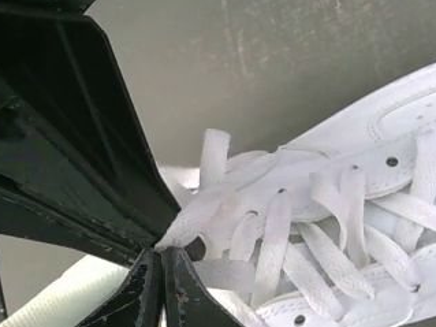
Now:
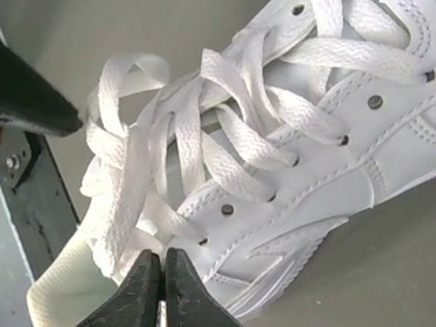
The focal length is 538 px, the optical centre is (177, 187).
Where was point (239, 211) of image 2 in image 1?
[309, 323]
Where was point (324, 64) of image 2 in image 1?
[417, 222]
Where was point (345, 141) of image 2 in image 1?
[416, 289]
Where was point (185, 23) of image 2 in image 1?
[190, 87]
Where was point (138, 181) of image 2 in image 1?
[227, 275]
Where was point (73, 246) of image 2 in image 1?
[58, 289]
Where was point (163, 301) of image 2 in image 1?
on the gripper
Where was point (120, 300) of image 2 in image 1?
on the gripper
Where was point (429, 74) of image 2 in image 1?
out of view
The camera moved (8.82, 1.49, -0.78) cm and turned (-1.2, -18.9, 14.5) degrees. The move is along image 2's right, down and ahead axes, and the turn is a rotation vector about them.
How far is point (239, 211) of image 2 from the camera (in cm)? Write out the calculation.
In image 1: (309, 323)
Lens distortion: small
Corrected for the turn = (309, 323) rotated by (1.2, 18.9, -14.5) degrees = (555, 264)
Disparity in x = 555 - 239 = 316 px
Pixels from centre = 555 - 177 = 378 px
Depth = (focal length * move right - pixels from centre * move ahead) / disparity = (538 * 8.82 - 378 * (-0.78)) / 316 = (4745.16 - (-294.84)) / 316 = 5040 / 316 = 15.9 cm
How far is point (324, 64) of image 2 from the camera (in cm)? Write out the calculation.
In image 1: (417, 222)
Lens distortion: small
Corrected for the turn = (417, 222) rotated by (1.2, 18.9, -14.5) degrees = (676, 115)
Disparity in x = 676 - 324 = 352 px
Pixels from centre = 676 - 177 = 499 px
Depth = (focal length * move right - pixels from centre * move ahead) / disparity = (538 * 8.82 - 499 * (-0.78)) / 352 = (4745.16 - (-389.22)) / 352 = 5134.38 / 352 = 14.6 cm
